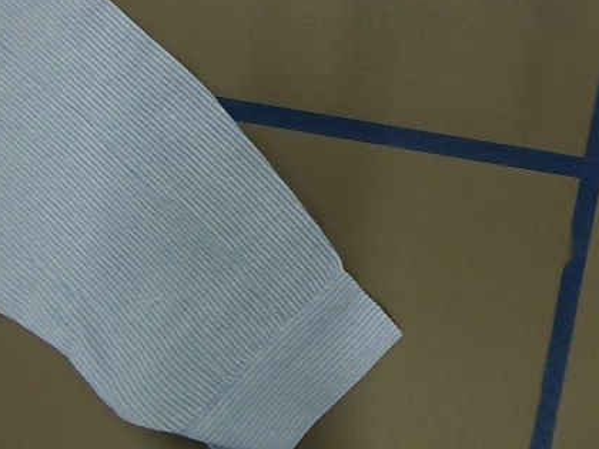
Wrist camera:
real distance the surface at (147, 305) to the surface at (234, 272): 2 in
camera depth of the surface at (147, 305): 13 in
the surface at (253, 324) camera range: 12 in
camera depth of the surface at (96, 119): 13 in
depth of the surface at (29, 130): 13 in
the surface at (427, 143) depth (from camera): 12 in
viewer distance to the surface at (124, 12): 13 in
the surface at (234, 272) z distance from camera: 12 in
